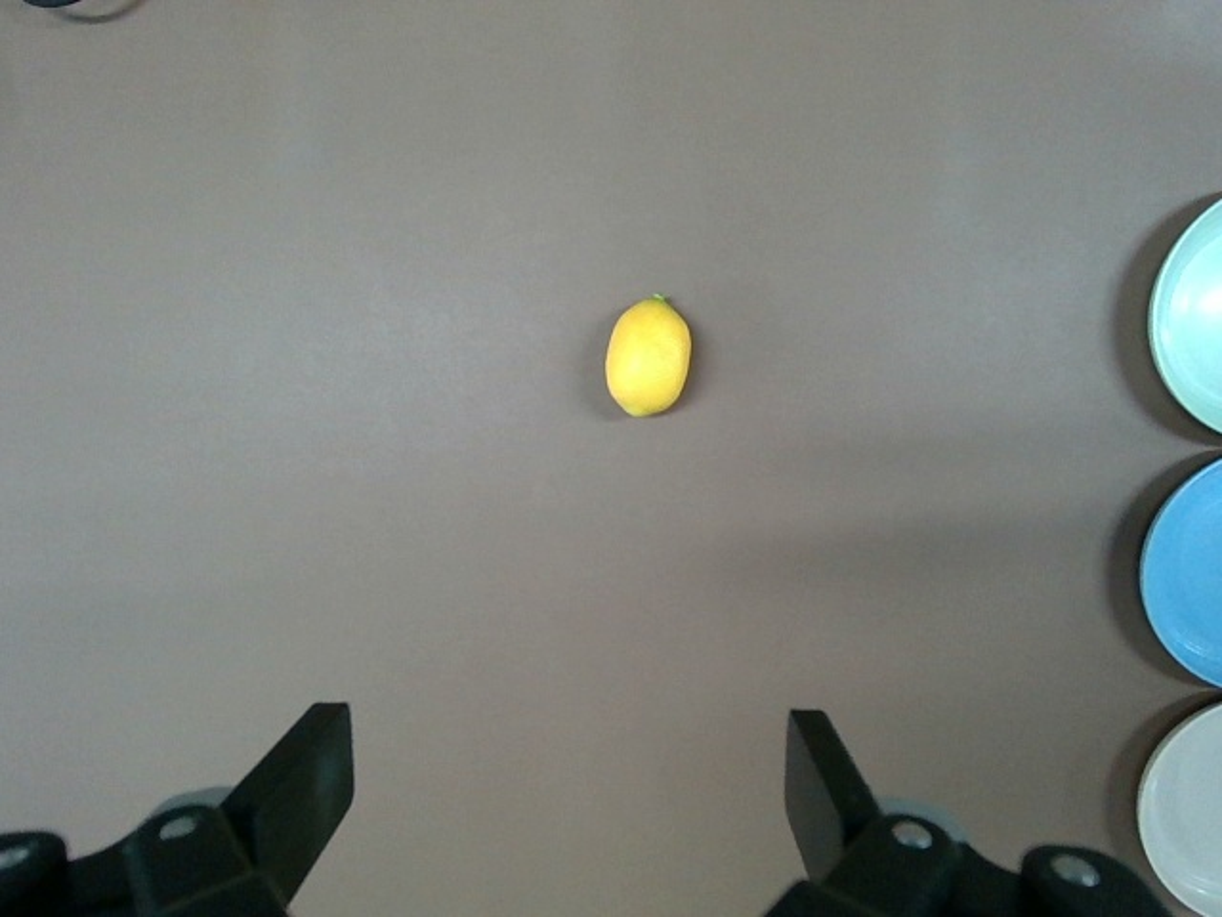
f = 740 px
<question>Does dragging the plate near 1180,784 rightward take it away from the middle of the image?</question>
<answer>yes</answer>
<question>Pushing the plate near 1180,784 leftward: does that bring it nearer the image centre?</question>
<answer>yes</answer>
